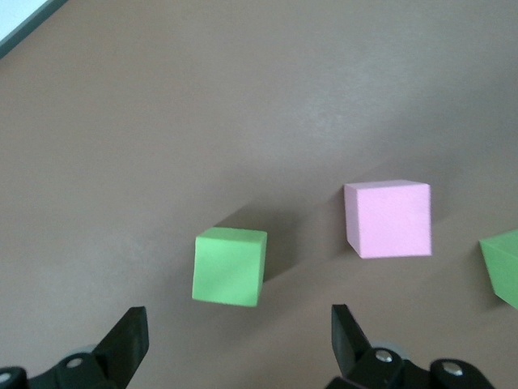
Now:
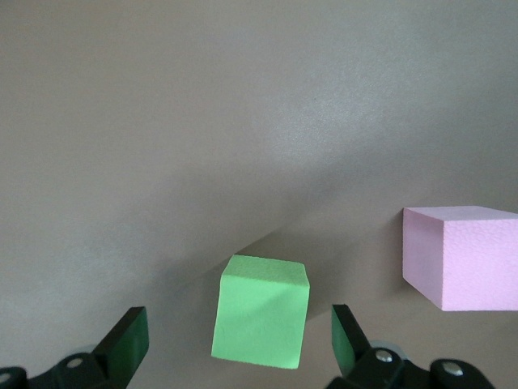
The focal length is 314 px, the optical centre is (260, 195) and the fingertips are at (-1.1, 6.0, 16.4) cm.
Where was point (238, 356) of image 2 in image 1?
[211, 297]
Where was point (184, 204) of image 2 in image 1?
[173, 189]
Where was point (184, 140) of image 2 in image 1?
[171, 140]
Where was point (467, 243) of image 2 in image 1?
[375, 205]
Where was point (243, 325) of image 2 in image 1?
[214, 274]
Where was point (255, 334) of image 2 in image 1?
[223, 280]
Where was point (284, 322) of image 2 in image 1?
[245, 270]
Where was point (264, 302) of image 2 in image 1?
[229, 257]
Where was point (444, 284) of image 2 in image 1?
[361, 237]
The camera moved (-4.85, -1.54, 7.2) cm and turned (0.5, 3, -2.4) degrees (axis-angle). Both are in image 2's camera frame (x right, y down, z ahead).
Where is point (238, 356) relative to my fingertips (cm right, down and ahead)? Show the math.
In image 1: (211, 297)
Lens distortion: small
With the camera's turn undone = (211, 297) rotated by (-0.5, -3, 2.4) degrees = (189, 299)
Shift in y = 299 - 356 = -57 px
Pixels from centre = 299 - 195 = 104 px
Depth = (focal length * move down - pixels from centre * move ahead) / shift = (314 * (-1.54) - 104 * 7.2) / (-57) = (-483.56 - 748.8) / (-57) = -1232.36 / (-57) = 21.6 cm
Right of the camera = (x - centre x) * depth / focal length = (238 - 260) * 21.6 / 314 = -1.5 cm
Down from the camera = (y - centre y) * depth / focal length = (356 - 195) * 21.6 / 314 = 11.1 cm
From the fingertips = (right, down, depth) - fingertips = (-1.5, 11.1, 21.6) - (-1.1, 6.0, 16.4) = (-0.4, 5.1, 5.2) cm
Would closing now pinch that exact spot? no
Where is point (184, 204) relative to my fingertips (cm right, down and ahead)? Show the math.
In image 1: (173, 189)
Lens distortion: small
With the camera's turn undone = (173, 189) rotated by (-0.5, -3, 2.4) degrees = (155, 188)
Shift in x = 155 - 184 = -29 px
Pixels from centre = 155 - 260 = -105 px
Depth = (focal length * move right - pixels from centre * move ahead) / shift = (314 * (-4.85) - (-105) * 7.2) / (-29) = (-1522.9 - (-756)) / (-29) = -766.9 / (-29) = 26.4 cm
Right of the camera = (x - centre x) * depth / focal length = (184 - 260) * 26.4 / 314 = -6.4 cm
Down from the camera = (y - centre y) * depth / focal length = (204 - 195) * 26.4 / 314 = 0.8 cm
From the fingertips = (right, down, depth) - fingertips = (-6.4, 0.8, 26.4) - (-1.1, 6.0, 16.4) = (-5.3, -5.2, 10.0) cm
Would closing now pinch that exact spot? no
